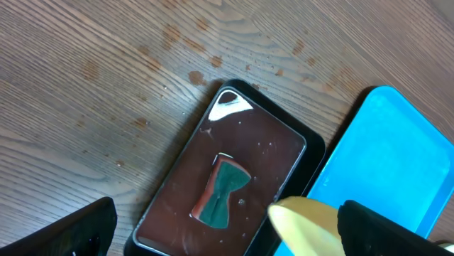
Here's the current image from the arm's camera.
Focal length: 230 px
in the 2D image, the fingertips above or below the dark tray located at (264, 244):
above
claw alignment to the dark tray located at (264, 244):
2.2 inches right, then 9.7 inches down
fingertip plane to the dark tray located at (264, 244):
6.7 inches
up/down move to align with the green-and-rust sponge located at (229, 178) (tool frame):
5.1 inches down
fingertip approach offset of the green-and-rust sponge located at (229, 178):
7.3 inches
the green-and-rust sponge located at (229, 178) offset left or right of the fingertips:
0.1 inches right
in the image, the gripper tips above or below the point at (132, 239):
above
